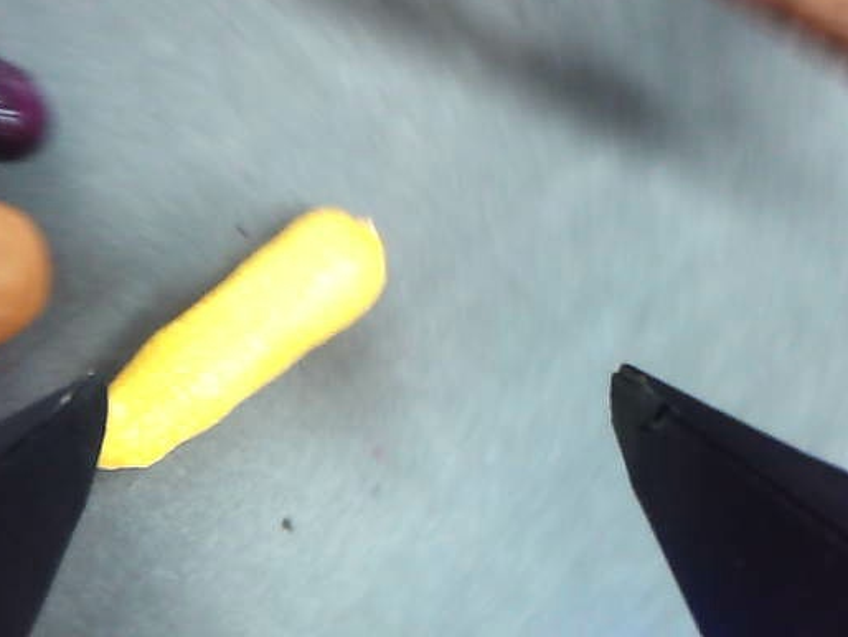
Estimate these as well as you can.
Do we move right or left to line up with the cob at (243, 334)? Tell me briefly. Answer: Left, that's it.
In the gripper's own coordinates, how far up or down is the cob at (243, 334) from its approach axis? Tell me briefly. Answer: Shift 0.055 m down.
